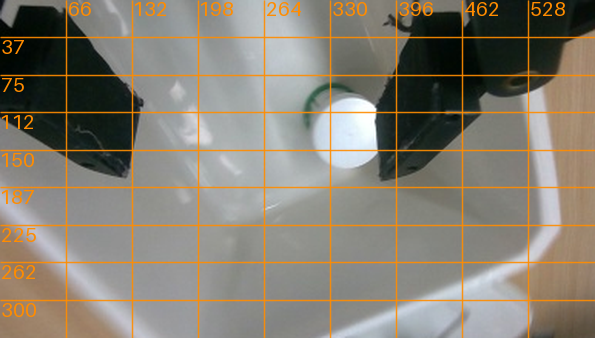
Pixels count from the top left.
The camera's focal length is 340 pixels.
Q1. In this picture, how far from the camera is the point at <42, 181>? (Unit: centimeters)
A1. About 13.5 centimeters.

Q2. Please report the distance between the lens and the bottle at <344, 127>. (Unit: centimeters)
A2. About 18.6 centimeters.

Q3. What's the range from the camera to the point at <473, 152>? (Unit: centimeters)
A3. About 15.5 centimeters.

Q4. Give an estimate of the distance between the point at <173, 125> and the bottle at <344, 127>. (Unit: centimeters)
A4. About 12.3 centimeters.

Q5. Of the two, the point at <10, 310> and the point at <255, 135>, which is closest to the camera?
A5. The point at <255, 135>.

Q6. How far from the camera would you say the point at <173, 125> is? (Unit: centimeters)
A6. About 23.3 centimeters.

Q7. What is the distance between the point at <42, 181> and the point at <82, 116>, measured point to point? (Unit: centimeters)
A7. About 8.5 centimeters.

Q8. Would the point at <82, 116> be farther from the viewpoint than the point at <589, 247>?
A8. No.

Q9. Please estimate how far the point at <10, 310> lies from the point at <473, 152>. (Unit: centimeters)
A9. About 38.2 centimeters.

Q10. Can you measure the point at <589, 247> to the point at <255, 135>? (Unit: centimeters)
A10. About 31.9 centimeters.

